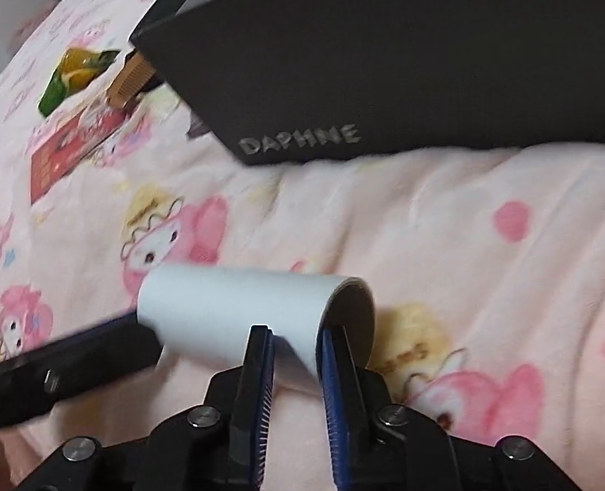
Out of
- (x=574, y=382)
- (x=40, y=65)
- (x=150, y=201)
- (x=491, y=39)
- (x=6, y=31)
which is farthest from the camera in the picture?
(x=6, y=31)

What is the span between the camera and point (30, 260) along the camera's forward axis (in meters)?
0.30

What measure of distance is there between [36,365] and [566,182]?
0.21m

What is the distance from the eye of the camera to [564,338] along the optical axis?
0.12 meters

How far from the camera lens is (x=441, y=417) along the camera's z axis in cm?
12.2

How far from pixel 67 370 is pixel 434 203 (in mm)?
159

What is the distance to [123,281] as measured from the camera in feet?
0.77

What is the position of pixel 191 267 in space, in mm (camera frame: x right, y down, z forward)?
(-45, 9, 162)

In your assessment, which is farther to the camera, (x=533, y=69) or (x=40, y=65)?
(x=40, y=65)

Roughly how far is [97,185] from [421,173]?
25.0 centimetres

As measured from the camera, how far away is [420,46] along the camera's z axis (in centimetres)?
14.3

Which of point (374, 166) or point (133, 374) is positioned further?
point (374, 166)

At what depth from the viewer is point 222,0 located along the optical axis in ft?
0.47

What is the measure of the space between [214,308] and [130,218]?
151 millimetres

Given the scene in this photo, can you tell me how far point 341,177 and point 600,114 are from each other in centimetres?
13.3

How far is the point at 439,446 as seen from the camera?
71mm

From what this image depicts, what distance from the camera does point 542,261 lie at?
0.443 feet

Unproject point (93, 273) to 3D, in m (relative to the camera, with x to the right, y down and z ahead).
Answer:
(-0.141, 0.020, 0.251)

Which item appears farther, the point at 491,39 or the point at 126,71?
the point at 126,71

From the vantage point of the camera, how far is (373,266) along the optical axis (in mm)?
170

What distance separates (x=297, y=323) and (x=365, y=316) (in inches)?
1.28

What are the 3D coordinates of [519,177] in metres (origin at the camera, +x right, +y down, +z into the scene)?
(0.096, -0.029, 0.161)

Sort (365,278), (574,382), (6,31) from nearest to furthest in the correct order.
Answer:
(574,382) → (365,278) → (6,31)
